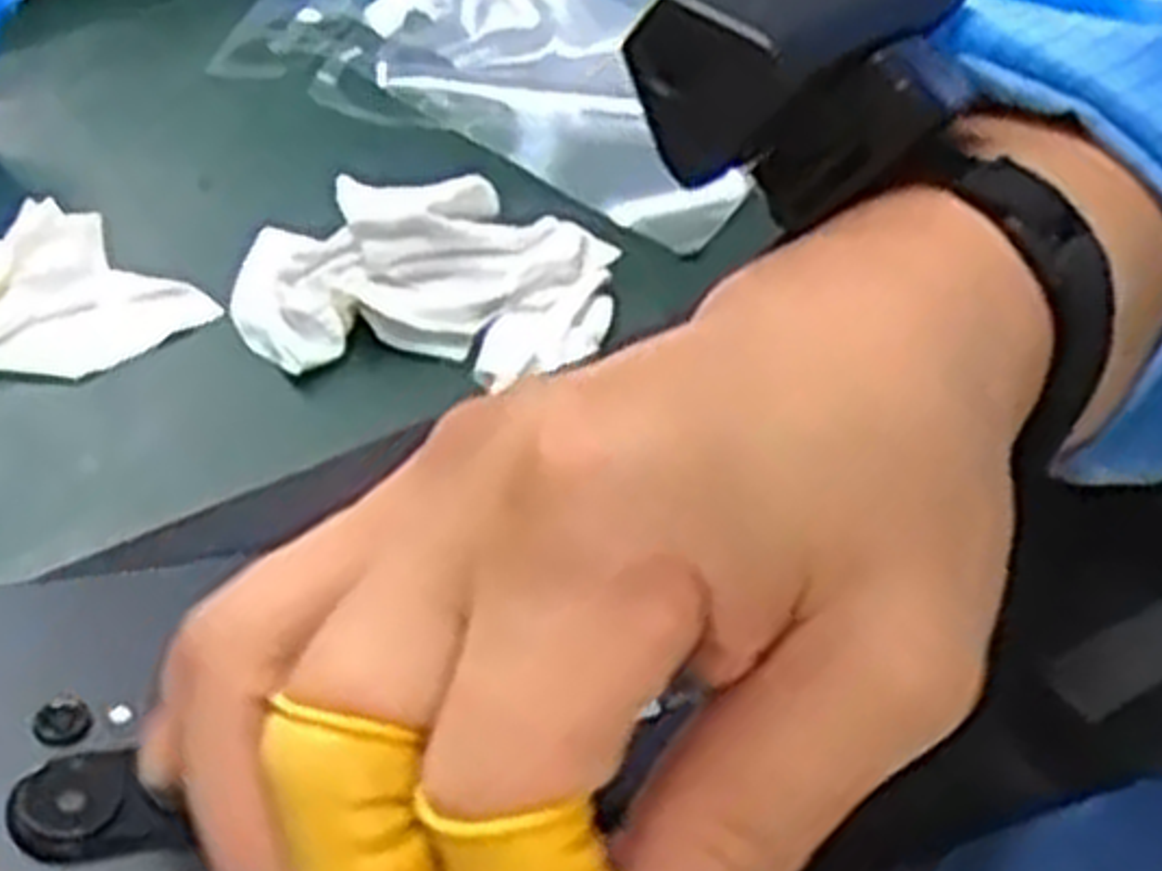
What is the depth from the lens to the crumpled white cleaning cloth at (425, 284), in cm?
44.2
